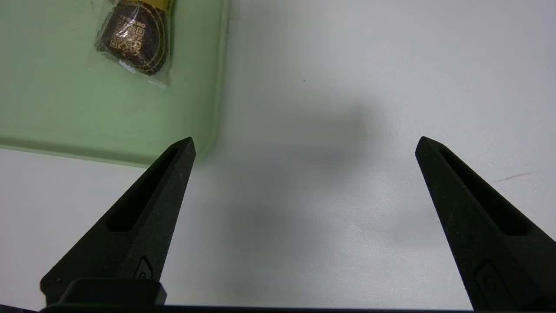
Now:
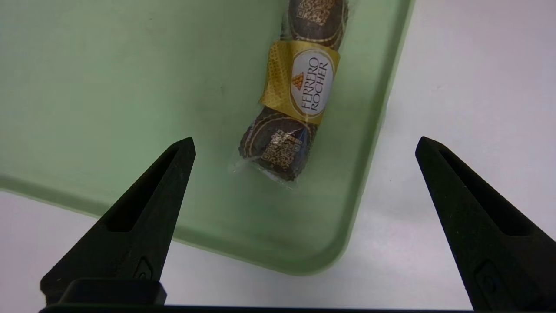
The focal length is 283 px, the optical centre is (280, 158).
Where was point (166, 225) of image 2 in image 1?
on the gripper
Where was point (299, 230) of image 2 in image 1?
[178, 129]
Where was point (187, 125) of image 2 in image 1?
[66, 46]
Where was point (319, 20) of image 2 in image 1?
out of view
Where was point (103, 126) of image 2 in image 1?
out of view
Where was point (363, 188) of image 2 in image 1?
[229, 79]
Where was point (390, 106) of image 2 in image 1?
out of view
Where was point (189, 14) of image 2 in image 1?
out of view
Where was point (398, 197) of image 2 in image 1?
[262, 82]
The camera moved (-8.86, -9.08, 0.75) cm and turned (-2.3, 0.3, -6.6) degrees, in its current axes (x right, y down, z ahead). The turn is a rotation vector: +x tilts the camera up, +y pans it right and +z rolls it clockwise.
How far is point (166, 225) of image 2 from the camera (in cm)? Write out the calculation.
Same point in image 1: it moves with the camera, so can't triangulate
Estimated depth ≈ 8.9 cm
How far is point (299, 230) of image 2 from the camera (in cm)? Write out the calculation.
Same point in image 1: (178, 129)
Lens distortion: small
With the camera's turn undone = (178, 129) rotated by (2.3, -0.3, 6.6) degrees = (180, 106)
Disparity in y = 106 − 230 = -124 px
Pixels from centre = 106 − 158 = -52 px
Depth = (focal length × move down − pixels from centre × move ahead) ÷ disparity = (283 × (-9.08) − (-52) × 0.75) ÷ (-124) = (-2569.64 − (-39)) ÷ (-124) = -2530.64 ÷ (-124) = 20.4 cm
